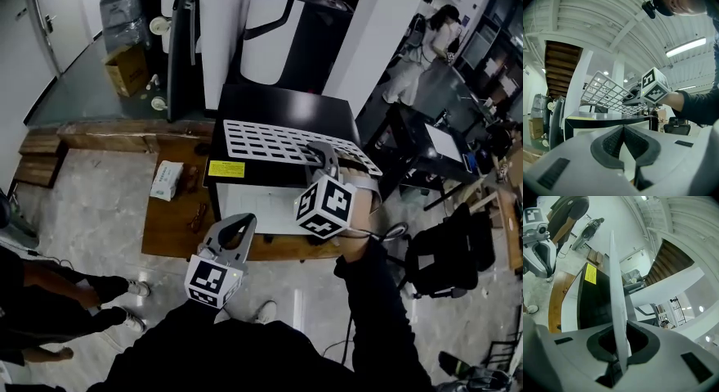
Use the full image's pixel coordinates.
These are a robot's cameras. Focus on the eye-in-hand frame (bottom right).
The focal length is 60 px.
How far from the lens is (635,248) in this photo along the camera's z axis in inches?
106.47

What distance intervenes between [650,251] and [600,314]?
424.1 centimetres

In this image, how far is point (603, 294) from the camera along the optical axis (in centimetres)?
20.1

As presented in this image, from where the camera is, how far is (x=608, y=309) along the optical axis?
192 mm

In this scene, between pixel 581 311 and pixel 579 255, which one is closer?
pixel 581 311

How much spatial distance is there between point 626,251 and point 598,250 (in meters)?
1.538

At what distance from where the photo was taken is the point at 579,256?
5.473 feet

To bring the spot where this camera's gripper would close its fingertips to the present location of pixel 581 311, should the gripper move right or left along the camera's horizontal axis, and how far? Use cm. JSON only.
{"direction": "left", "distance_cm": 8.7}

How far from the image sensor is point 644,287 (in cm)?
110.6

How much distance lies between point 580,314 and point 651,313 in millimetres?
1295

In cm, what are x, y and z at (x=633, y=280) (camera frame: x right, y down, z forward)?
(27.1, -30.7, 122.2)

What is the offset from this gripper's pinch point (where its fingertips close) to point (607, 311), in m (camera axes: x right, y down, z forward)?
(-0.045, 0.006, 0.073)

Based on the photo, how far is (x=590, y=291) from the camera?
0.155 meters

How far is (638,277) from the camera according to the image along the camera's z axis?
2183 millimetres

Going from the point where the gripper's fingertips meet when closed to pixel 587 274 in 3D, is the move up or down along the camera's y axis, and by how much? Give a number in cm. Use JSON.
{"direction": "up", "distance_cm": 11.3}

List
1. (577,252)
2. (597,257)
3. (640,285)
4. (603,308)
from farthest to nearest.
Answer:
(597,257) → (577,252) → (640,285) → (603,308)

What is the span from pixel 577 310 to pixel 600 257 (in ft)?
9.863

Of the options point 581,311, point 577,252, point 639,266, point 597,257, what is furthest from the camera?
point 639,266

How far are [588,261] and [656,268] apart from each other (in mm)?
2832

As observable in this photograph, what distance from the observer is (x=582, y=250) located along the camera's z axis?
1848 millimetres

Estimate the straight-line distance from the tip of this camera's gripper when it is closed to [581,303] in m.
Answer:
0.098

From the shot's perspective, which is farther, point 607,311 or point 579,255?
point 579,255

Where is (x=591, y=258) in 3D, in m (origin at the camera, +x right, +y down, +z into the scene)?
(-1.228, -1.418, 1.980)

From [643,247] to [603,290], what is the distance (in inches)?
151.60

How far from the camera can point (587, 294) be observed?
5.68 inches

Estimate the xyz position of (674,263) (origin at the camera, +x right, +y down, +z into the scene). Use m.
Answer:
(1.699, -0.998, 1.299)

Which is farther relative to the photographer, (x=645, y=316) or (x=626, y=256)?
(x=626, y=256)
